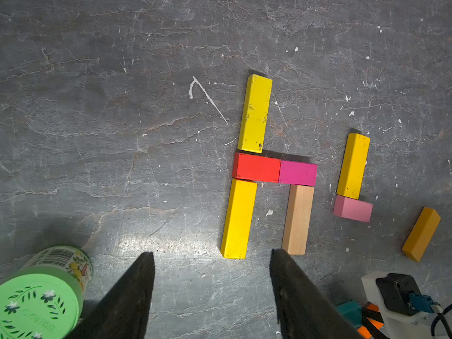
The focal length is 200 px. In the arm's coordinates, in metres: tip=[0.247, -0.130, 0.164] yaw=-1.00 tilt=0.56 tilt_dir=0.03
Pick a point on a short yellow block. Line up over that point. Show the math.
Short yellow block: at (359, 142)
Going straight down, the gripper lands at: (173, 198)
Offset right in the image ≈ 0.272 m
Offset up in the image ≈ 0.063 m
Image right, in the arm's axes = (cos(yaw), sin(yaw)) = (cos(-1.00), sin(-1.00)) = (0.540, -0.841)
Image up, in the arm's axes = (-sin(yaw), cos(yaw)) = (0.841, 0.540)
Move = offset right * image right + offset up * image up = 0.272 * (0.540, -0.841) + 0.063 * (0.841, 0.540) = (0.200, -0.195) m
New position = tip + move = (0.247, -0.130) + (0.200, -0.195) = (0.447, -0.325) m
Length of the move = sqrt(0.200^2 + (-0.195)^2) = 0.279 m
Lined up already (within 0.02 m)? 0.279 >= 0.02, so no
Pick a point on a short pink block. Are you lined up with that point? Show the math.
Short pink block: at (351, 208)
Going straight down, the gripper lands at: (173, 198)
Offset right in the image ≈ 0.258 m
Offset up in the image ≈ -0.030 m
Image right, in the arm's axes = (cos(yaw), sin(yaw)) = (cos(-1.00), sin(-1.00)) = (0.540, -0.841)
Image up, in the arm's axes = (-sin(yaw), cos(yaw)) = (0.841, 0.540)
Move = offset right * image right + offset up * image up = 0.258 * (0.540, -0.841) + (-0.030) * (0.841, 0.540) = (0.114, -0.233) m
New position = tip + move = (0.247, -0.130) + (0.114, -0.233) = (0.361, -0.363) m
Length of the move = sqrt(0.114^2 + (-0.233)^2) = 0.259 m
Lined up (within 0.02 m)? 0.259 >= 0.02, so no
